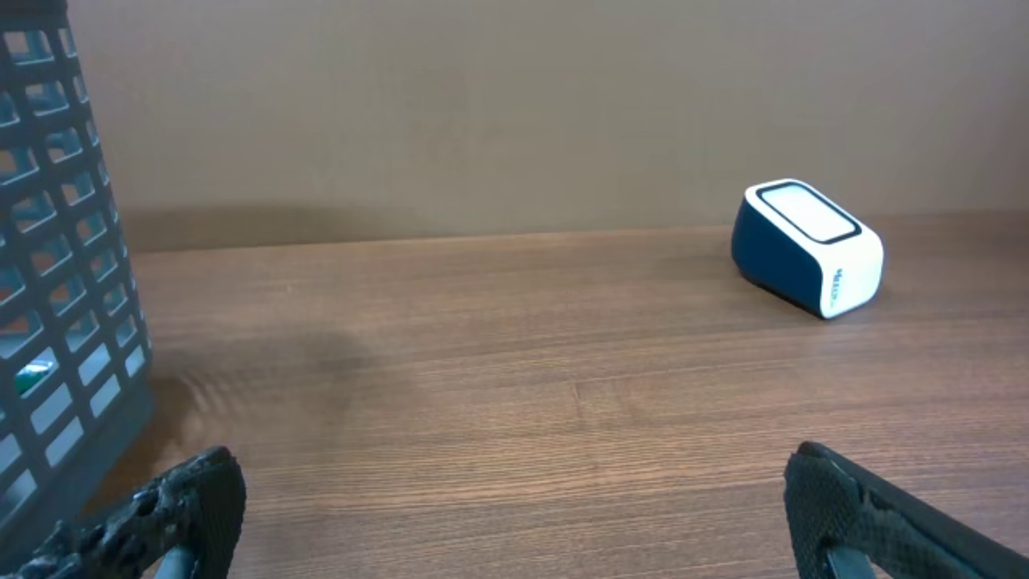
The white barcode scanner has a width of 13.7 cm.
The white barcode scanner sits 45.0 cm from the camera.
